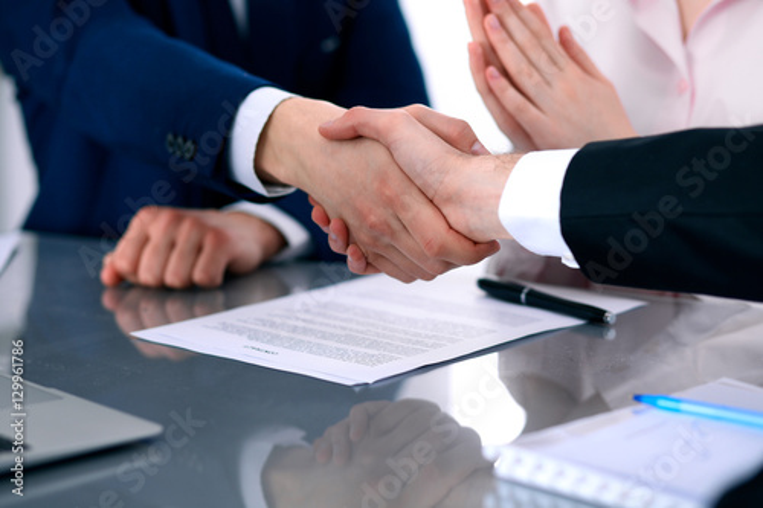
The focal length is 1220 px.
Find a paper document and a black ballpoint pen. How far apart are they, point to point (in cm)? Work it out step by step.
Paper document: at (368, 325), depth ≈ 83.2 cm
Black ballpoint pen: at (545, 301), depth ≈ 87.6 cm
Gap in the image plane ≈ 12.8 cm
Depth gap = 87.6 − 83.2 = 4.4 cm
Total distance = √(gap in the image plane² + depth gap²) = √(12.8² + 4.4²) = 13.5 cm
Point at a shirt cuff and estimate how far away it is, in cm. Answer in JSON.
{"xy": [537, 203], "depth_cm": 78.1}
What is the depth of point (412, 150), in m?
0.881
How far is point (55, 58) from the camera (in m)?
1.110
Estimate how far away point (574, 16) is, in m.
1.145
